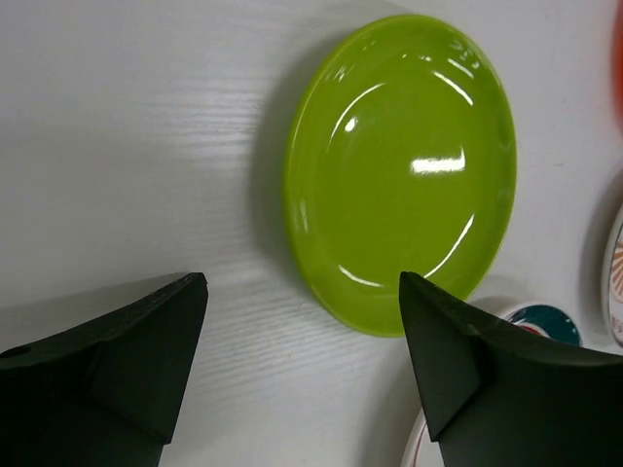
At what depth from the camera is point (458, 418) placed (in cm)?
8.7

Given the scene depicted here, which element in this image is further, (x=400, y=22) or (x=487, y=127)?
(x=487, y=127)

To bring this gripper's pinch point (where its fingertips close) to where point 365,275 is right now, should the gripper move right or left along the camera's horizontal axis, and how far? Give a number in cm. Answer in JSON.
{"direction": "right", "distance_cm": 3.2}

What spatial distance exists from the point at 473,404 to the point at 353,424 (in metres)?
0.149

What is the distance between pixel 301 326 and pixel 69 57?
5.38 inches

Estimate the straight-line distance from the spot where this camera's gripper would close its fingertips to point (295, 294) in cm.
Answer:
2.9

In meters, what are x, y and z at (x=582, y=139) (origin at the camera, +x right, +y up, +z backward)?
(0.206, 0.076, -0.289)

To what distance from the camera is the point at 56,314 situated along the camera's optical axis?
129mm

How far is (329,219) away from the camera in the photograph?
17.5 centimetres

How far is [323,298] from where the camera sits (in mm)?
171

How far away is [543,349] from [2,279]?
15.1 centimetres

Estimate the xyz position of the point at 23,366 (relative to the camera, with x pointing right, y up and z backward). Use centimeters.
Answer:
(-4.7, -2.0, -6.1)

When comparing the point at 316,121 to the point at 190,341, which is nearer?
the point at 190,341

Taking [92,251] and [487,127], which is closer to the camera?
[92,251]

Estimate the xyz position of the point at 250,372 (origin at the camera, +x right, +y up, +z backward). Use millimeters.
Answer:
(-29, -60, -171)

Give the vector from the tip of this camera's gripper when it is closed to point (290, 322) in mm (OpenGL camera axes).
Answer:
(-5, -23, -28)

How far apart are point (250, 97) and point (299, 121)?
22 millimetres

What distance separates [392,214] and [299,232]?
58 millimetres

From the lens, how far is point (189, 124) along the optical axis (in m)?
0.141

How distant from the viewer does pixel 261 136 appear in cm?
15.6

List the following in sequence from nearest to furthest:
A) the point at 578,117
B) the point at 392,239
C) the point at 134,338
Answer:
the point at 134,338 → the point at 392,239 → the point at 578,117

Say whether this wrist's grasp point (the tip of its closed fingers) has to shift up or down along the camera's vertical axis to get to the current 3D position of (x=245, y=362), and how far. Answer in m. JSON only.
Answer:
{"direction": "down", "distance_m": 0.039}

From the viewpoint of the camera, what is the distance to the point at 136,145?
13.3 centimetres

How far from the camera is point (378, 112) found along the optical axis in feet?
0.587

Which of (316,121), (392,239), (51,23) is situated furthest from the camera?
(392,239)

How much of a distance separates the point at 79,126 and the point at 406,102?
0.461 ft

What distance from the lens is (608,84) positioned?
0.970ft
